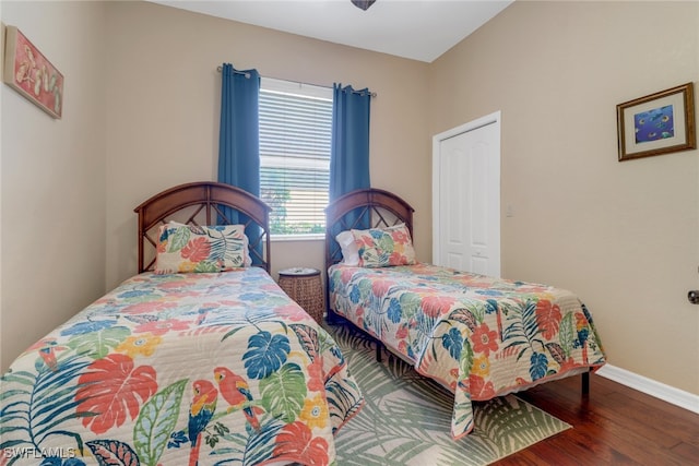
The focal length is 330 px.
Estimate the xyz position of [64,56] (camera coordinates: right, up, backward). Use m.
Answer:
(-1.73, 1.07, -1.98)

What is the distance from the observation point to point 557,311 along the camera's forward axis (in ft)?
5.76

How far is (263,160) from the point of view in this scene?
10.6 feet

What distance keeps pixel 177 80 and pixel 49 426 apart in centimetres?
282

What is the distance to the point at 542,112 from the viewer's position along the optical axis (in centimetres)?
260

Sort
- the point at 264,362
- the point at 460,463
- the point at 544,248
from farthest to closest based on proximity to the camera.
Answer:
the point at 544,248 → the point at 460,463 → the point at 264,362

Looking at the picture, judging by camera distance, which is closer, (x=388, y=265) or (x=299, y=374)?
(x=299, y=374)

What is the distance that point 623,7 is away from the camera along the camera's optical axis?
208 centimetres

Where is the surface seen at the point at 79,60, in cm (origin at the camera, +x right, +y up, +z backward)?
(-182, 116, -219)

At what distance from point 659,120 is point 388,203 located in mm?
2206

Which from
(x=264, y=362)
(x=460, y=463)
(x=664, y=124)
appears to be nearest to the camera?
(x=264, y=362)

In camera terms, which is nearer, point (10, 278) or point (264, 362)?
point (264, 362)

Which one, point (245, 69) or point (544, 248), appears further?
point (245, 69)

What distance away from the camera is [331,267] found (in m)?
3.18

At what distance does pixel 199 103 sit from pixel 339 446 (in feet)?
9.61

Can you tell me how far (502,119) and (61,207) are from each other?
336cm

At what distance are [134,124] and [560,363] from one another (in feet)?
11.6

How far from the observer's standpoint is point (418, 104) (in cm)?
386

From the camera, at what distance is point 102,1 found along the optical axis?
2.62 m

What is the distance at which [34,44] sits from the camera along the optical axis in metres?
1.61

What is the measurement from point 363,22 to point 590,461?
3518 millimetres

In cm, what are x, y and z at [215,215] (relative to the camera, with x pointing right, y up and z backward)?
(-122, 16, -298)

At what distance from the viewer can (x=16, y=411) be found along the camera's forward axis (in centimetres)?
91
